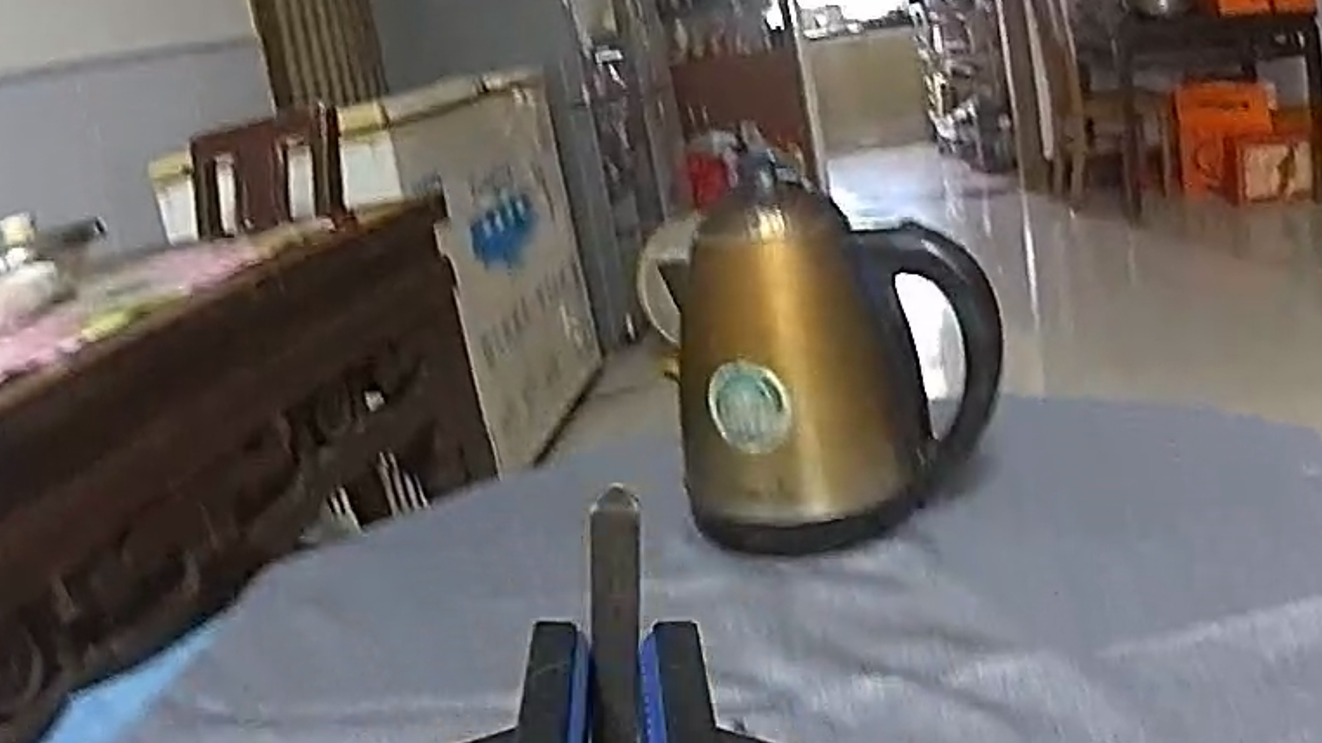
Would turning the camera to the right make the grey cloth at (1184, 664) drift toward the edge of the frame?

no

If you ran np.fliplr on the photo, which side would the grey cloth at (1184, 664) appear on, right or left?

left

